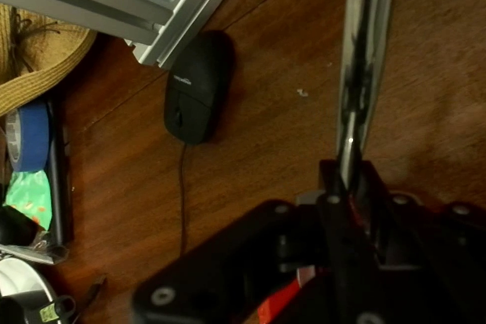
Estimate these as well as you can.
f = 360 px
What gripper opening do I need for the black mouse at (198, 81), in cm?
5.4 cm.
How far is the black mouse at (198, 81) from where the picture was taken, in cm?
31.4 cm.
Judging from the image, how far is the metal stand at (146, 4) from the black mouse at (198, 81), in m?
0.072 m.
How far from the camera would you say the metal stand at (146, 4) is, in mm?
289 mm.
